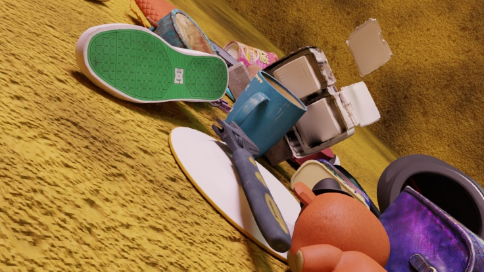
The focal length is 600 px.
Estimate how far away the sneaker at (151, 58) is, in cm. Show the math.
Edges: (77, 42), (222, 97)
Actual size parallel to the image plane ~ 18.5 cm
Apparent size = sqrt((222 - 77)**2 + (97 - 42)**2) = 155 px
Distance from the camera = focal length * actual size / apparent size = 600 * 18.5 / 155 = 71.6 cm
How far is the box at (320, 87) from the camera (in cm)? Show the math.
Edges: (376, 19), (272, 163)
Actual size parallel to the image plane ~ 25.4 cm
Apparent size = sqrt((376 - 272)**2 + (163 - 19)**2) = 178 px
Distance from the camera = focal length * actual size / apparent size = 600 * 25.4 / 178 = 85.6 cm
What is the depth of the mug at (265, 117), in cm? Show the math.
Edges: (302, 102), (258, 154)
Actual size parallel to the image plane ~ 9.2 cm
Apparent size = sqrt((302 - 258)**2 + (154 - 102)**2) = 68 px
Distance from the camera = focal length * actual size / apparent size = 600 * 9.2 / 68 = 81.2 cm
